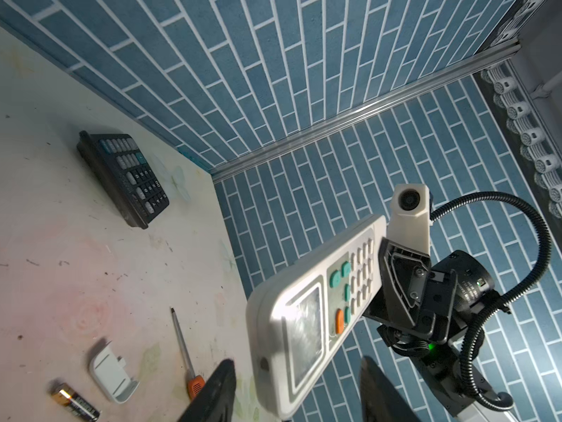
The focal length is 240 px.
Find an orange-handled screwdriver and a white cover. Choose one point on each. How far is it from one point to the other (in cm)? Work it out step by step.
Orange-handled screwdriver: at (185, 358), depth: about 35.9 cm
White cover: at (112, 373), depth: about 24.7 cm
Gap across the image: about 4.8 cm
Depth gap = 35.9 - 24.7 = 11.2 cm
Straight-line distance = sqrt(gap across the image^2 + depth gap^2) = sqrt(4.8^2 + 11.2^2) = 12.2 cm
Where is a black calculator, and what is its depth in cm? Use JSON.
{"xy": [123, 178], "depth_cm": 31.9}
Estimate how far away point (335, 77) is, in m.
0.559
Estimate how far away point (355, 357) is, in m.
0.670
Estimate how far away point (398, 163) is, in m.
0.703
